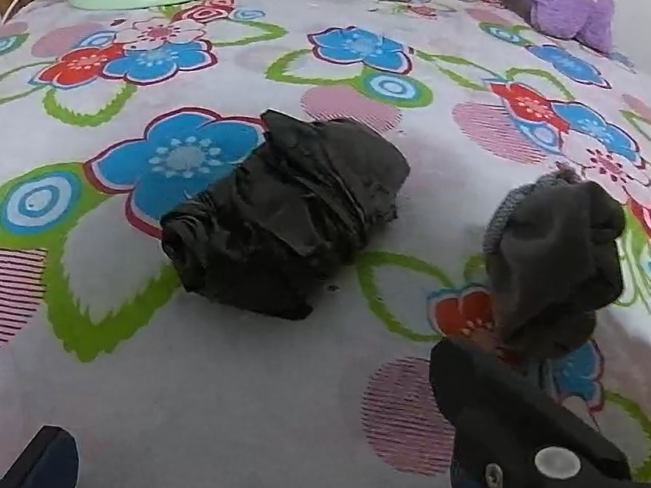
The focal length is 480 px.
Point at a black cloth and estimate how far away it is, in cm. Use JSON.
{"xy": [271, 229], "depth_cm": 13.5}
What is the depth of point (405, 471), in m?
0.118
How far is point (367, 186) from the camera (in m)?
0.153
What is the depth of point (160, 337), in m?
0.144
